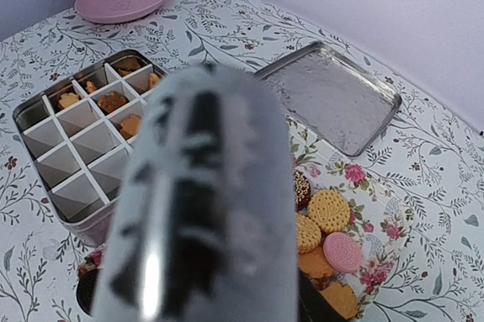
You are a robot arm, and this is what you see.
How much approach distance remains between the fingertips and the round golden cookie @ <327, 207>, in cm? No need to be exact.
14 cm
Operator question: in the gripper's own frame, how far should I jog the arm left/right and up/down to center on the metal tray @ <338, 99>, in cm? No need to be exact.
18 cm to the right / 5 cm down
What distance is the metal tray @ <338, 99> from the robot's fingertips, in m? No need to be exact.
0.36 m
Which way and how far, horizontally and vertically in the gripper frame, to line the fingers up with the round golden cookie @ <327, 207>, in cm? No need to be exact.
11 cm to the right / 10 cm down
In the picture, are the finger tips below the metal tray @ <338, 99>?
yes
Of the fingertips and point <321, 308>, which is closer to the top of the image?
the fingertips
